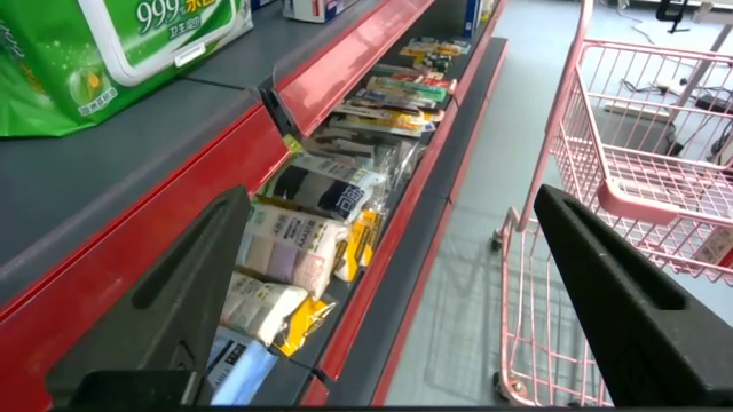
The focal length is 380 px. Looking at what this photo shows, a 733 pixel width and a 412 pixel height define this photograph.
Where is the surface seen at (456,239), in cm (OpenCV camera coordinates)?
(31.2, 9.1, 135.2)

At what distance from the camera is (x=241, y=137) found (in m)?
0.220

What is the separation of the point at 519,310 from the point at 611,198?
75.0cm

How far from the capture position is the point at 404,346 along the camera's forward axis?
1069 millimetres

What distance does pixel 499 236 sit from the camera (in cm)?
131.3

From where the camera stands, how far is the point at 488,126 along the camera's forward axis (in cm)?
188.0

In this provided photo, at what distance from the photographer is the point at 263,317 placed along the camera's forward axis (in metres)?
0.537

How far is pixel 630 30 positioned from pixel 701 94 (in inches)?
43.08

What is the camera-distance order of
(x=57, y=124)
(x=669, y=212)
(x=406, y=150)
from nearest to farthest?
(x=57, y=124) < (x=669, y=212) < (x=406, y=150)

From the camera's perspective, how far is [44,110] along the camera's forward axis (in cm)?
20.0

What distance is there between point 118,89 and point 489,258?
4.094 feet

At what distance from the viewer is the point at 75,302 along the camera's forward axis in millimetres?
150

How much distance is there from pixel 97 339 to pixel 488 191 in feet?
5.168

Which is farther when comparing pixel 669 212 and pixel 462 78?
pixel 462 78

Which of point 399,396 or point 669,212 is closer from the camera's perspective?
point 669,212

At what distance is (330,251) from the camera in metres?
0.599

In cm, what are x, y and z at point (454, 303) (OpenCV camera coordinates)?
(26.4, 27.8, 117.6)
